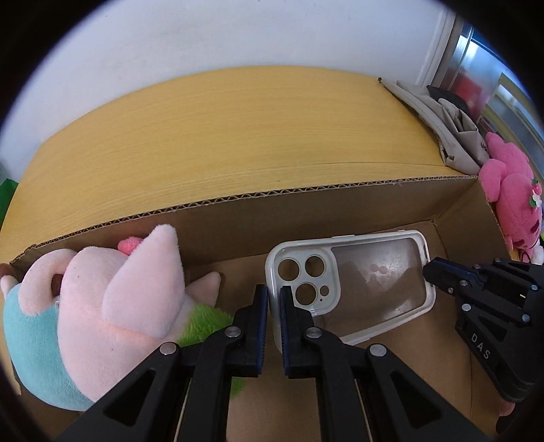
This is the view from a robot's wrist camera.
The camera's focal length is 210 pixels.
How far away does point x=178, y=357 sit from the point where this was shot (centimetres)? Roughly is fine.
Approx. 6 cm.
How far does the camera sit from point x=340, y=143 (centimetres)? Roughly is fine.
Approx. 26 cm.
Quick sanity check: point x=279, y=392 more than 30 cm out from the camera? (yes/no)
No.
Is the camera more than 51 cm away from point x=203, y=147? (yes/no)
No.
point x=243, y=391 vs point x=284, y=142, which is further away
Point x=284, y=142.
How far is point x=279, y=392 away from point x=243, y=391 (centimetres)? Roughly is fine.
Approx. 3 cm.
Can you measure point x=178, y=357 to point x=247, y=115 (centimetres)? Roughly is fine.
Approx. 32 cm.
